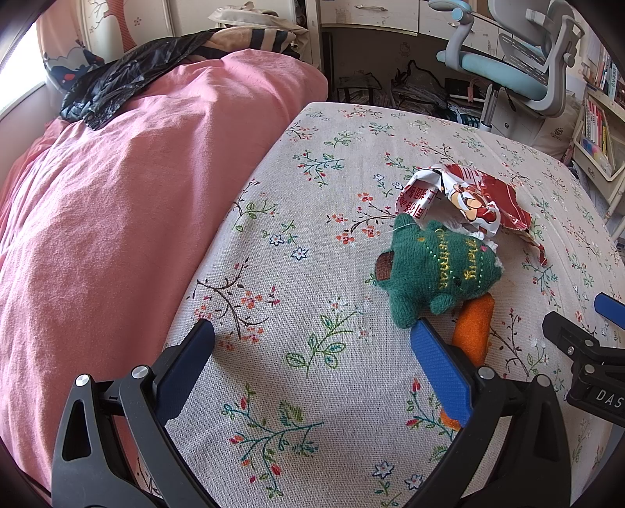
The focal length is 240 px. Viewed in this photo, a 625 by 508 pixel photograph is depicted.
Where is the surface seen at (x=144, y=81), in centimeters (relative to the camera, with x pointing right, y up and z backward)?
(-31.5, 32.9, -28.5)

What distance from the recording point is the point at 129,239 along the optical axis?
0.12 m

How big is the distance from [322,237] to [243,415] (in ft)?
0.36

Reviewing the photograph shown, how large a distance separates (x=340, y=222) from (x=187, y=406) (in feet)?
0.46

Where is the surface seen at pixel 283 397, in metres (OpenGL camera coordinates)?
(-0.012, -0.063, -0.093)

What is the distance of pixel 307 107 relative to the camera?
285mm

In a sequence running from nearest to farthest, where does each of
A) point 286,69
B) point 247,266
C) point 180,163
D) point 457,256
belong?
point 457,256 → point 247,266 → point 180,163 → point 286,69

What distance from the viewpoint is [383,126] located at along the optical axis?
24.6 centimetres

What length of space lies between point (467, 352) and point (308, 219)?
12.2cm

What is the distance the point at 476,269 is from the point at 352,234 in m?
0.08

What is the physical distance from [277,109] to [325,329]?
29.4 centimetres

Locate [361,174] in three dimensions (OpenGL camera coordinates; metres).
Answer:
(0.042, 0.066, -0.187)

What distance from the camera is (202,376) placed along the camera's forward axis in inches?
3.85

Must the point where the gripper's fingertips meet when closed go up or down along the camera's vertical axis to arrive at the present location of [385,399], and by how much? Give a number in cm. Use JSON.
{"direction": "down", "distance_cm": 3.0}

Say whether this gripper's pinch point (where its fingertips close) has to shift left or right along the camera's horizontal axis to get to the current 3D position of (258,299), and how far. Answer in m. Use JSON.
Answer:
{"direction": "left", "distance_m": 0.027}

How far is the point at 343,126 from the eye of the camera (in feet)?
0.80

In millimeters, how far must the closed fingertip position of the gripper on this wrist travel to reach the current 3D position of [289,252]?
40

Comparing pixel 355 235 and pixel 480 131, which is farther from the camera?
pixel 480 131

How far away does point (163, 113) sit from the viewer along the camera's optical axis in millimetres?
198

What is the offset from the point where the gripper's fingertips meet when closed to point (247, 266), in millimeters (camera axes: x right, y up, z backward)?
(-36, 28, -6)

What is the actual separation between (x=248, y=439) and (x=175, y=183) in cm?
17.4

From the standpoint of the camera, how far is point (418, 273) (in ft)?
0.34

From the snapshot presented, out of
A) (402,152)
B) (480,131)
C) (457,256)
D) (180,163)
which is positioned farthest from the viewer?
(480,131)

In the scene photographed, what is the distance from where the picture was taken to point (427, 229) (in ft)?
0.39

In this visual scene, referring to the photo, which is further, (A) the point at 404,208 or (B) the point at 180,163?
(B) the point at 180,163

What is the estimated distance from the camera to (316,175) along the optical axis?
0.19 metres
